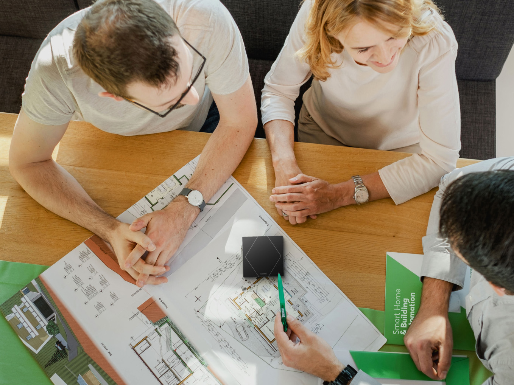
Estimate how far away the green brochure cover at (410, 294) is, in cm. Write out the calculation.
Opposite edges: (399, 252), (399, 344)
Physical size ≈ 23.1 cm
Size in the image = 344 − 252 = 92 px
Focal length ≈ 440 px
Depth = focal length × physical size / size in the image = 440 × 23.1 / 92 = 110.5 cm
